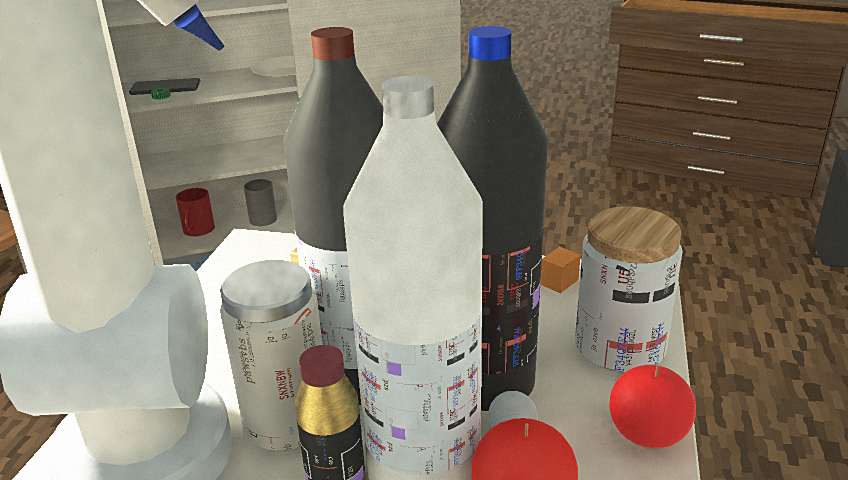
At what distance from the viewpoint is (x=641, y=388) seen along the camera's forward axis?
0.59 metres

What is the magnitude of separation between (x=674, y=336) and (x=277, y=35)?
1.37 metres

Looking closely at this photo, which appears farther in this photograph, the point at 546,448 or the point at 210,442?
the point at 210,442

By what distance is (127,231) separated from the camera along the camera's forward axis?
0.50 metres

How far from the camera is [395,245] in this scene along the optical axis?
1.483ft

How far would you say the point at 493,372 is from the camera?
63.6cm

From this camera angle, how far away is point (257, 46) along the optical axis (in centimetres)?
183.4

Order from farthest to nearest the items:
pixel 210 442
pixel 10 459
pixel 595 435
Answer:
1. pixel 10 459
2. pixel 595 435
3. pixel 210 442

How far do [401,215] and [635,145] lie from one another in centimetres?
221.4

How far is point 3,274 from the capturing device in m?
2.13

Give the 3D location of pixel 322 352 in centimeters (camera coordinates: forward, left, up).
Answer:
(53.5, 7.0, -7.8)

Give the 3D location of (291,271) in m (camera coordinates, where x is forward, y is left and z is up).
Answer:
(0.591, 0.101, -0.024)

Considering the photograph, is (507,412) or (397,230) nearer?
(397,230)

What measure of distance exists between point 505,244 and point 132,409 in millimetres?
293

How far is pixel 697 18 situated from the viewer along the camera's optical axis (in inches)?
82.55

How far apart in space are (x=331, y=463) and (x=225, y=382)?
191 millimetres

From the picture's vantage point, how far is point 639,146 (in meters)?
2.52
